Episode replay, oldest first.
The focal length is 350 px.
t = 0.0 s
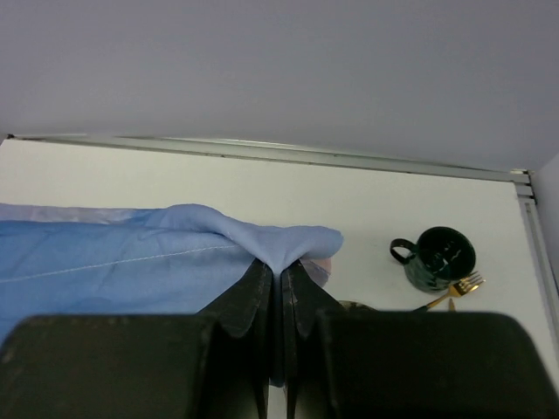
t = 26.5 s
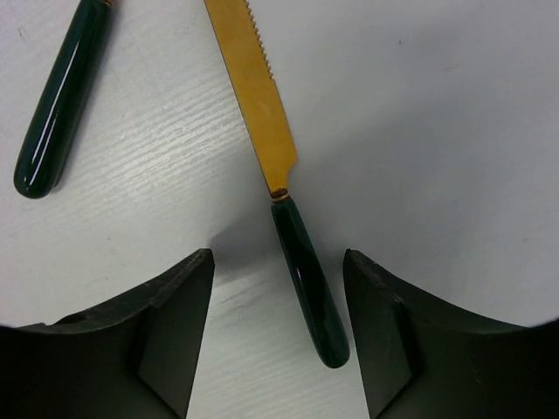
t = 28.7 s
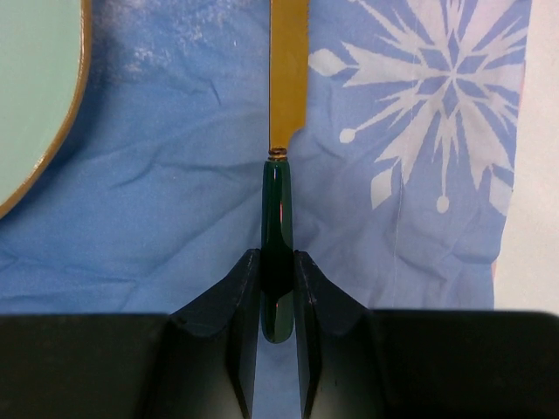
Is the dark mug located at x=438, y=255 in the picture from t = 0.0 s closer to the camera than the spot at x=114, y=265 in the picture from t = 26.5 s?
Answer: No.
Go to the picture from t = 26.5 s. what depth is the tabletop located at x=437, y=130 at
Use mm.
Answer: 135 millimetres.
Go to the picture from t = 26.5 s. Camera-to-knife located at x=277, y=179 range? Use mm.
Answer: 140 millimetres.
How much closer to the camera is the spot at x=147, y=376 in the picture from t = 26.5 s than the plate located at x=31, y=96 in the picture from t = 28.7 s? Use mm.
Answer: 50 millimetres.
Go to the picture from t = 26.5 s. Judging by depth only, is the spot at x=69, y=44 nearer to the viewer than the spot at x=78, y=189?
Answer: Yes.
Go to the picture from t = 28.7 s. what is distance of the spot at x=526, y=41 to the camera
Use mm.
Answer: 152 millimetres.
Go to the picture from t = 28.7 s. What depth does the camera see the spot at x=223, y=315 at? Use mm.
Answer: 77 millimetres.
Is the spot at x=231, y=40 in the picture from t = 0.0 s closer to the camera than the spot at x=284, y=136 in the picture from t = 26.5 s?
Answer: No.
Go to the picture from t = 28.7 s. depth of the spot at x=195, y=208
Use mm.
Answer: 147 millimetres.
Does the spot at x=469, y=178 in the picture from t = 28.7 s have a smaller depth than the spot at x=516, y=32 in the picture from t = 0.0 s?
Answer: Yes.
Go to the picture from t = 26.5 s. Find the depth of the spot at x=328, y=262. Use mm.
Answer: 152 millimetres.
